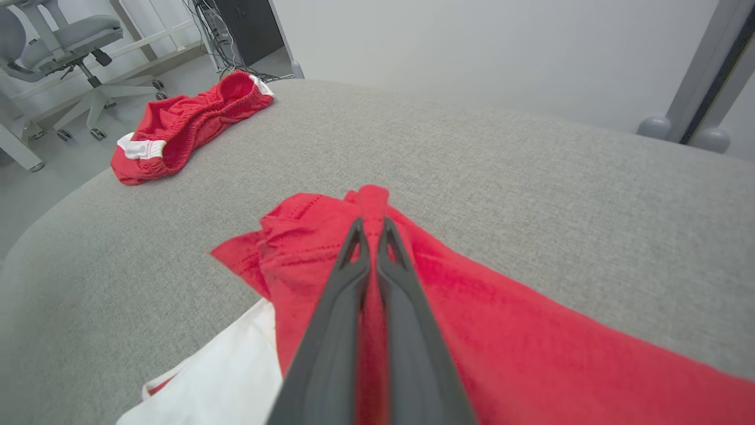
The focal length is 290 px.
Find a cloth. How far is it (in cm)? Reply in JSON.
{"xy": [184, 120], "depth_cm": 32.7}
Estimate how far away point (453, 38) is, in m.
0.56
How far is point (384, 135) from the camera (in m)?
0.28
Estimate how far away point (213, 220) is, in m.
0.24
